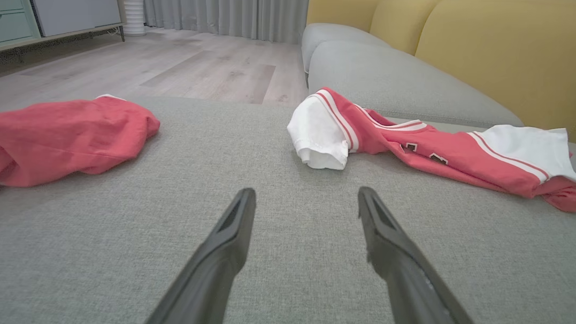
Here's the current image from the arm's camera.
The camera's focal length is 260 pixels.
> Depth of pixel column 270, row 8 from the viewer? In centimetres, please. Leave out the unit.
338.1
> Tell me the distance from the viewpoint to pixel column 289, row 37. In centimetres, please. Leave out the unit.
352.9
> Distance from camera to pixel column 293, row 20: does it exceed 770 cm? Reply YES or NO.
NO
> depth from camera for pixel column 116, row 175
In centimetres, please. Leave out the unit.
26.2
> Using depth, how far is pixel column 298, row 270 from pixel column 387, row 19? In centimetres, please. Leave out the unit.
237.7
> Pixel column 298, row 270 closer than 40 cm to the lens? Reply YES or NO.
YES
